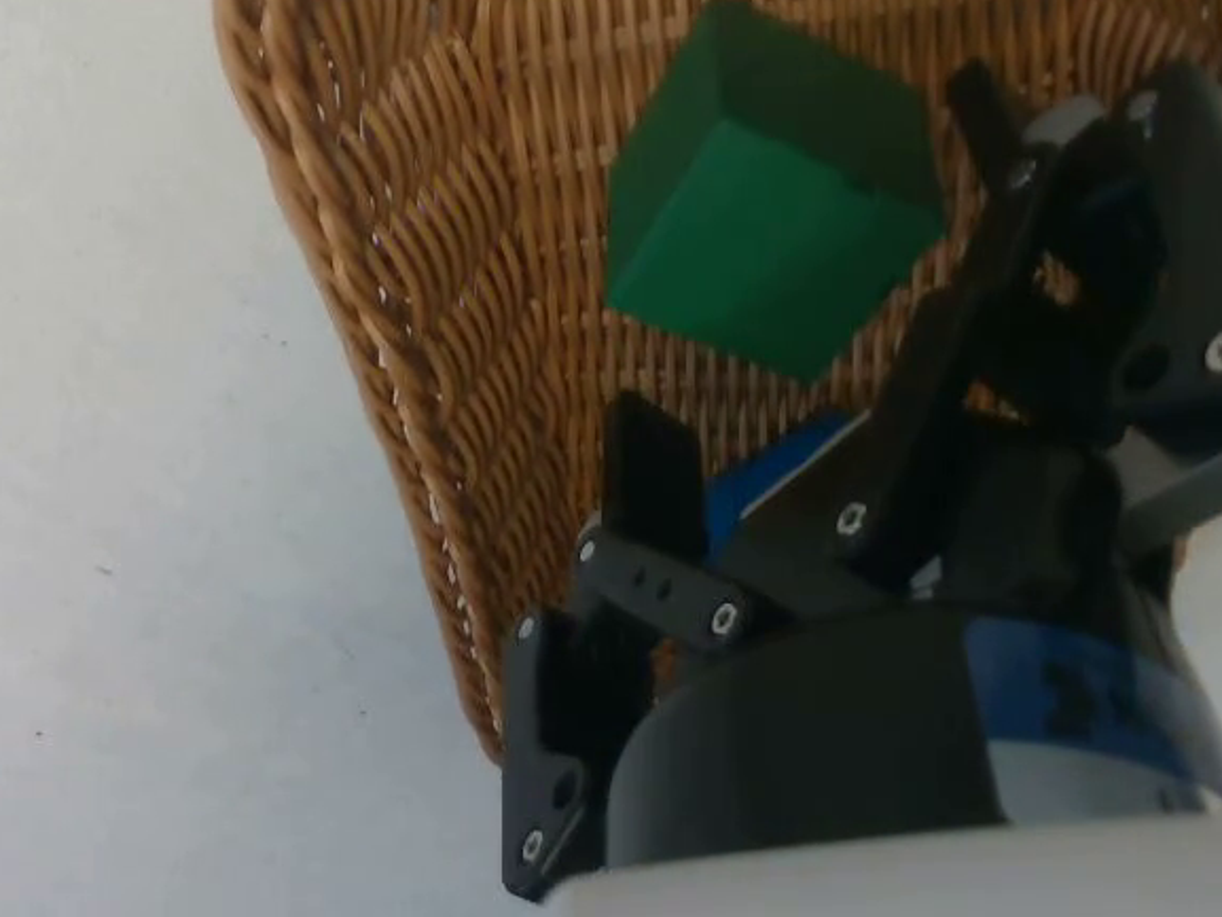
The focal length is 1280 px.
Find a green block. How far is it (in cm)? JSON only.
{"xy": [778, 187], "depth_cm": 23.8}
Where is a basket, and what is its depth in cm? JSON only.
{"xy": [443, 64], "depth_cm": 27.3}
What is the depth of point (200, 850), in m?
0.57
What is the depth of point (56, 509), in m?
0.41
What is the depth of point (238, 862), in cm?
57.7
